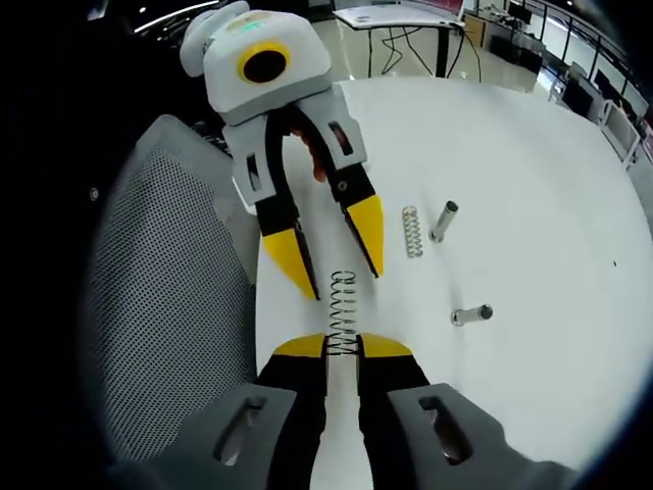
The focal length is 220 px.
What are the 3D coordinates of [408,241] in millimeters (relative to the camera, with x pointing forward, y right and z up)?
(213, 76, 0)

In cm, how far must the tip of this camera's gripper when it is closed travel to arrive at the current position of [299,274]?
4.9

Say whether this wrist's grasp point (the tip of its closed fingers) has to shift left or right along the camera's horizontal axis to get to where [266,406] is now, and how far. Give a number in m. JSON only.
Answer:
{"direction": "left", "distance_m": 0.024}

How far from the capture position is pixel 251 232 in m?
0.260

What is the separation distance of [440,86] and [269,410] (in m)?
0.537

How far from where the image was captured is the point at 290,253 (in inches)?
5.04

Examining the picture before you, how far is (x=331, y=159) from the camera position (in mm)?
126

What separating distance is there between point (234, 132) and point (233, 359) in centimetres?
21.9

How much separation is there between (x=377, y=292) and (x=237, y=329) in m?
0.158

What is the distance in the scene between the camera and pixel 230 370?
0.182 metres

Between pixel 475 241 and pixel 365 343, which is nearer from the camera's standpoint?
pixel 365 343

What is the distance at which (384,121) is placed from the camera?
0.981 feet

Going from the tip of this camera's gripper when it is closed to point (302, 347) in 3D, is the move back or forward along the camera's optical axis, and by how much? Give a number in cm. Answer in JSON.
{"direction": "back", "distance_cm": 3.5}

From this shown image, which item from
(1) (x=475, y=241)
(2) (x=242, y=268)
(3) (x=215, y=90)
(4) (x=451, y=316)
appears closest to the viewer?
(3) (x=215, y=90)

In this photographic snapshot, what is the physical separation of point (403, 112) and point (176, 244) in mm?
374

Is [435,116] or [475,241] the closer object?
[475,241]

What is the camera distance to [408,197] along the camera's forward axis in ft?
0.773

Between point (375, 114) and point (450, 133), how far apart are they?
0.125 meters

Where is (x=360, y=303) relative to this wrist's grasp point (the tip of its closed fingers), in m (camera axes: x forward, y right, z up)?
(0.072, 0.021, 0.003)

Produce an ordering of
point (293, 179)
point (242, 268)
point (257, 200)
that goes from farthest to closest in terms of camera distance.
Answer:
point (293, 179), point (242, 268), point (257, 200)

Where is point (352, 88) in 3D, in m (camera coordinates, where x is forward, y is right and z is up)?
(0.360, 0.037, 0.312)

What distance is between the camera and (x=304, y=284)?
0.428ft

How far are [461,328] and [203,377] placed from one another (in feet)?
0.846

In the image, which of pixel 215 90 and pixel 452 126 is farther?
pixel 452 126

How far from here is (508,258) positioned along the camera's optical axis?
183mm

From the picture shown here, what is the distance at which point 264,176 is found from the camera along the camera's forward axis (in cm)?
12.3

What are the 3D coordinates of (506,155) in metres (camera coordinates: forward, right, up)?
(0.239, 0.271, 0.135)
